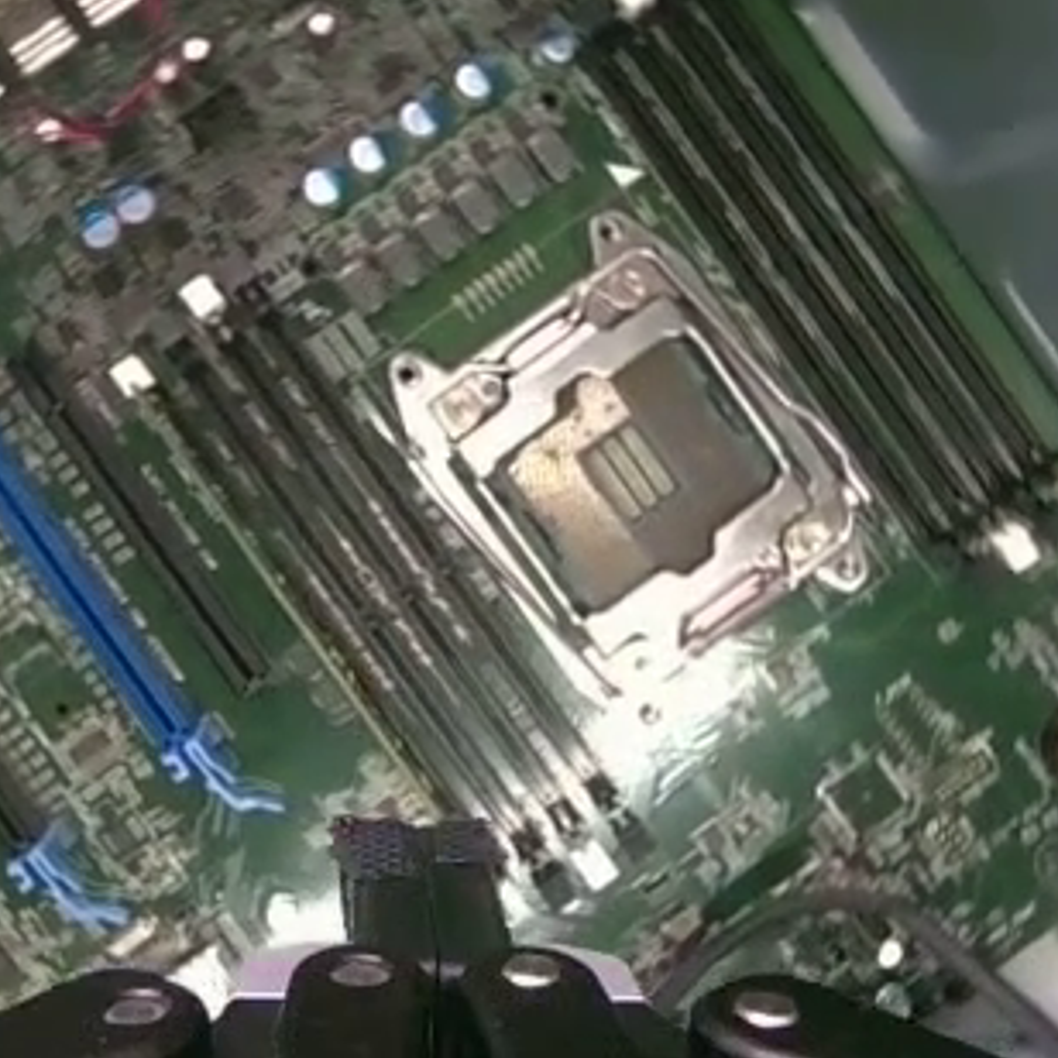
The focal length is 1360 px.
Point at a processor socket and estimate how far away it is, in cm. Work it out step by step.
Pixel: (623, 455)
Edges: (519, 325), (754, 612)
Span in pixels = sqrt((754 - 519)^2 + (612 - 325)^2) = 371 px
Real span: about 8.5 cm
Depth = focal length * real span / span in pixels = 1360 * 8.5 / 371 = 31.2 cm
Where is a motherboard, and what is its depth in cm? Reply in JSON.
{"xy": [479, 403], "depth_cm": 30.7}
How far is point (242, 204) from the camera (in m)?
0.311
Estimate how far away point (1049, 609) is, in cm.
31.7
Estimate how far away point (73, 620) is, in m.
0.303
